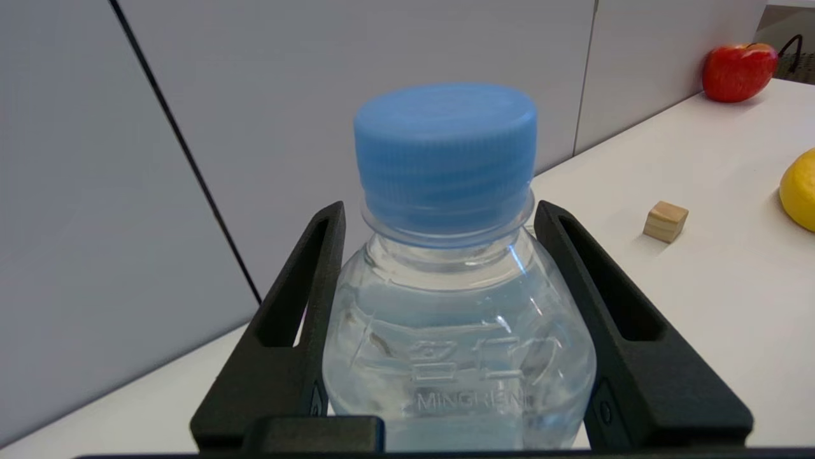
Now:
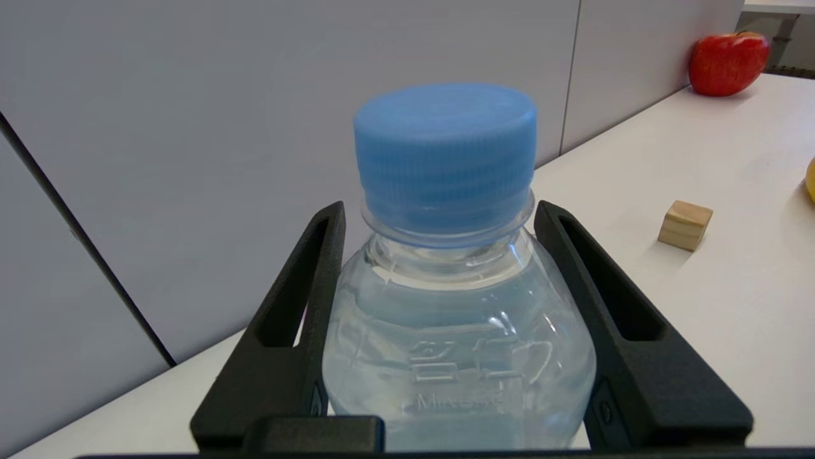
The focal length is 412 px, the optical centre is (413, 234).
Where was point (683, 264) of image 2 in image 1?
[660, 254]
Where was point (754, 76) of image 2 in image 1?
[762, 85]
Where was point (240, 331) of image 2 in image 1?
hidden
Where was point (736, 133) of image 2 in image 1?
[735, 139]
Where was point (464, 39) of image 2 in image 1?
[490, 67]
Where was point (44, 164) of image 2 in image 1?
[202, 171]
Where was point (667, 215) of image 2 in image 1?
[650, 213]
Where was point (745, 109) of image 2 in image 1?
[752, 115]
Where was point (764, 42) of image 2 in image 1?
[772, 54]
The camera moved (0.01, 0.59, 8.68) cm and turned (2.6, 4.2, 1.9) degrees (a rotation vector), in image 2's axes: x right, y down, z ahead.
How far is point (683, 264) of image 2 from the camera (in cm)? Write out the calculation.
In image 1: (660, 254)
Lens distortion: small
Without the rotation = (660, 254) rotated by (-2.6, -4.2, -1.9) degrees = (622, 264)
Parallax in x = 622 - 683 = -61 px
Pixels from centre = 622 - 413 = 209 px
Depth = (focal length * move right - pixels from centre * move ahead) / parallax = (412 * 0.01 - 209 * 8.68) / (-61) = (4.12 - 1814.12) / (-61) = -1810 / (-61) = 29.7 cm
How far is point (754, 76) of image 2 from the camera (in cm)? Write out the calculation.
In image 1: (762, 85)
Lens distortion: small
Without the rotation = (762, 85) rotated by (-2.6, -4.2, -1.9) degrees = (704, 103)
Parallax in x = 704 - 754 = -50 px
Pixels from centre = 704 - 413 = 291 px
Depth = (focal length * move right - pixels from centre * move ahead) / parallax = (412 * 0.01 - 291 * 8.68) / (-50) = (4.12 - 2525.88) / (-50) = -2521.76 / (-50) = 50.4 cm
